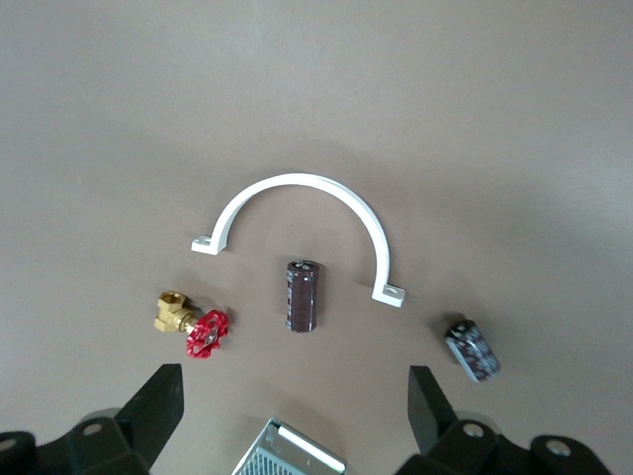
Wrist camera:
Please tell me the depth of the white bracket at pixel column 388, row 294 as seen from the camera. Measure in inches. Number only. 13.2
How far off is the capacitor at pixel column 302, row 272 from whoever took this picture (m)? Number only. 0.342
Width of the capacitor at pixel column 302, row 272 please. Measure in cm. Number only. 2.5
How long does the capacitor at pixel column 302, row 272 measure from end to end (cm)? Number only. 6.6
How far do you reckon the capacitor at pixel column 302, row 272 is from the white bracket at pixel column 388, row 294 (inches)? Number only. 3.1
